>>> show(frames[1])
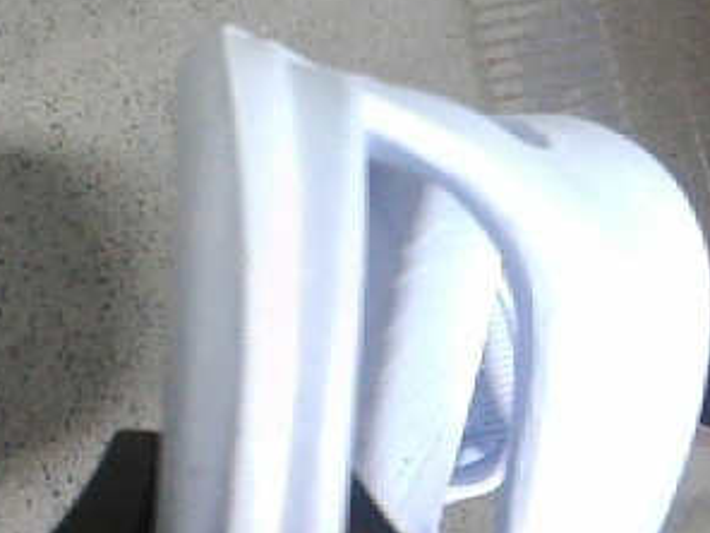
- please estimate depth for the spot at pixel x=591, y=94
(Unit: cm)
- about 85.8 centimeters
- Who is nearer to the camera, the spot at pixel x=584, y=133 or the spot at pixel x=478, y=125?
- the spot at pixel x=478, y=125
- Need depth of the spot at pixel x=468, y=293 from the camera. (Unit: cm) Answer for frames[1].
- about 17.2 centimeters
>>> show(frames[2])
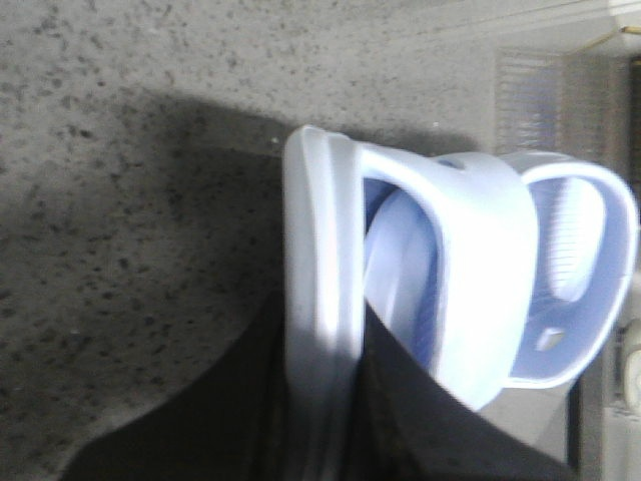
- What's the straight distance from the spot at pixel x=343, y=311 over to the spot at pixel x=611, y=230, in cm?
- about 20.2 centimeters
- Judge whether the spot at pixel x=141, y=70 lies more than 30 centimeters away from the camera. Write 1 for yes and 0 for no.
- 0
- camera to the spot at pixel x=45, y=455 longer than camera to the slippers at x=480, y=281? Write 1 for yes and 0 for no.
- 0
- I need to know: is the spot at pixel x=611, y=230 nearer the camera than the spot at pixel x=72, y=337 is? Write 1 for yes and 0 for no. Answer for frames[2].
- 0
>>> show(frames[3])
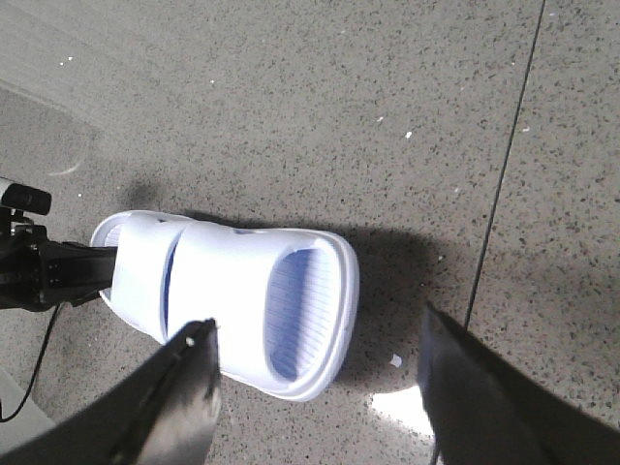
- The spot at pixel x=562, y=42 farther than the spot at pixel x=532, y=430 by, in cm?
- about 21.9 centimeters
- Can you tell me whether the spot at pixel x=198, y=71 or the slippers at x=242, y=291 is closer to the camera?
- the slippers at x=242, y=291
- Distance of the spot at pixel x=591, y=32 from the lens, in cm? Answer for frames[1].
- about 90.0 centimeters
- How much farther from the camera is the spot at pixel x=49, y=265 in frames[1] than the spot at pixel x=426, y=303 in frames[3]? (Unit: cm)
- 5.2 centimeters
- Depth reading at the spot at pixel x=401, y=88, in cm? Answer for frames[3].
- about 34.8 centimeters
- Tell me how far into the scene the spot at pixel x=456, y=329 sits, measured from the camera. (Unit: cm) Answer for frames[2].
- about 14.2 centimeters
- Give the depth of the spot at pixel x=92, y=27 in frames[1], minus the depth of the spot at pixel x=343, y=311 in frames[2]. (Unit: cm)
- 30.1 centimeters
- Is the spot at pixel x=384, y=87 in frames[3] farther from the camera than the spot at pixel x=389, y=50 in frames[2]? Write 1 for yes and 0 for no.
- 1
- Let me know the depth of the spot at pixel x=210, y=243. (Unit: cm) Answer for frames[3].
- about 31.6 centimeters
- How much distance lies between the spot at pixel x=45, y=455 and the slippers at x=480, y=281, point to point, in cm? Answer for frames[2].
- about 12.0 centimeters
